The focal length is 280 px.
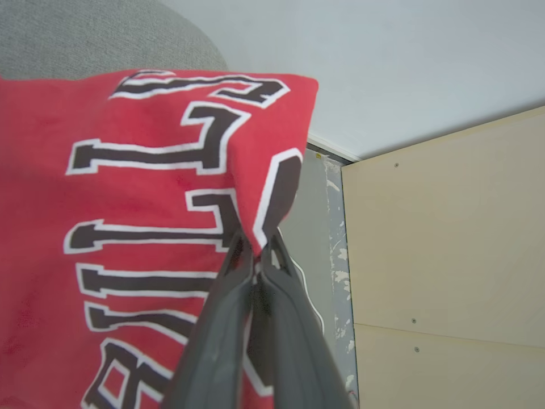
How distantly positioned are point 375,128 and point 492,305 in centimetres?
51.7

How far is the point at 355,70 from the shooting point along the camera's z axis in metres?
0.598

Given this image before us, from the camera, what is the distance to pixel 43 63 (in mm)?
206

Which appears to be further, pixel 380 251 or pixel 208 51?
pixel 380 251

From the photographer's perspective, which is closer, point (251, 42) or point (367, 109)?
point (251, 42)

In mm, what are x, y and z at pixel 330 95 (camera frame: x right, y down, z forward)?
(134, -254, 674)

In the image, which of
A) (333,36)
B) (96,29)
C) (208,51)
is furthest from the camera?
(333,36)

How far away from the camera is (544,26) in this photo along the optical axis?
0.473 metres

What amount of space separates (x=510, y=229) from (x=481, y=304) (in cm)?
17.2

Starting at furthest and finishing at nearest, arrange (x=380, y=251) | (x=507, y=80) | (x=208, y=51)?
(x=380, y=251)
(x=507, y=80)
(x=208, y=51)

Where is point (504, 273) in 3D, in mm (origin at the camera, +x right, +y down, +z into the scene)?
(495, 146, 580)

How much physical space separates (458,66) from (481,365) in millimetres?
632

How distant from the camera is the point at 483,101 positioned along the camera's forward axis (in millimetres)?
677

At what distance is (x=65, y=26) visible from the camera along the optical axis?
225 mm

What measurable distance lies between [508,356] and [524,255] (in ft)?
0.697

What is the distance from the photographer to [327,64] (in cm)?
58.2

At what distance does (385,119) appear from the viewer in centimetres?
75.6

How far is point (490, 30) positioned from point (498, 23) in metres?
0.015

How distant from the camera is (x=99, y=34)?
0.805ft

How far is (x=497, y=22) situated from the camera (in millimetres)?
484

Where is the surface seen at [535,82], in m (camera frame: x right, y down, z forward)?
(0.561, -0.262, 0.602)

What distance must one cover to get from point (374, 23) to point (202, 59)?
0.330m

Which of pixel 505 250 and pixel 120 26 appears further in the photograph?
pixel 505 250
